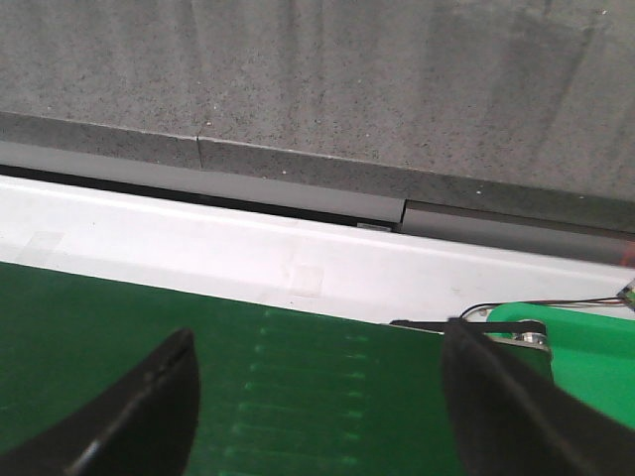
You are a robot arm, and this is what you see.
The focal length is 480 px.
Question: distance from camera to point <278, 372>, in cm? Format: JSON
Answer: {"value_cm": 33.2}

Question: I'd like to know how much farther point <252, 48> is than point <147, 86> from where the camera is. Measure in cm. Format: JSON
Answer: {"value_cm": 8.8}

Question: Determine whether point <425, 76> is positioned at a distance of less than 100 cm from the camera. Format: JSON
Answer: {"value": true}

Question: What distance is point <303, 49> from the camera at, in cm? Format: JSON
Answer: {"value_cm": 64.5}

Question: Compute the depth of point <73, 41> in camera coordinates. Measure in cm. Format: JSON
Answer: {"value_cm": 62.3}

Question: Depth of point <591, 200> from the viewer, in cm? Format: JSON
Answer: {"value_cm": 45.7}

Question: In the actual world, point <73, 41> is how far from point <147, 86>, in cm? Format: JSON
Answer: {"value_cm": 15.9}

